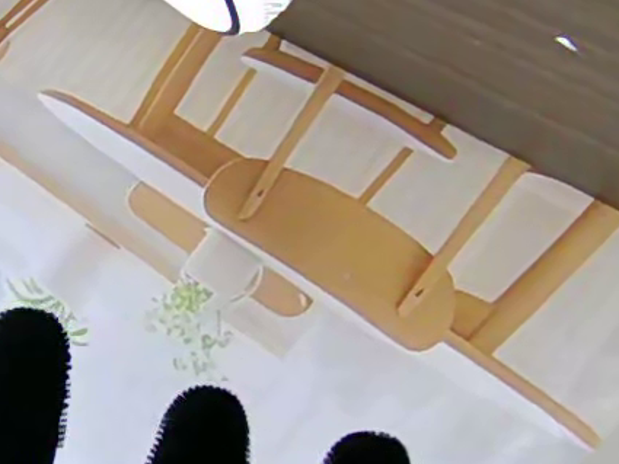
> What's the camera's distance to the spot at [8, 230]?
52.7 cm
> distance from camera to the spot at [440, 202]?
46.1 cm
> Let me know the depth of the spot at [99, 447].
47.8 cm
> Under 30 cm from the camera, the spot at [276, 323]?
no
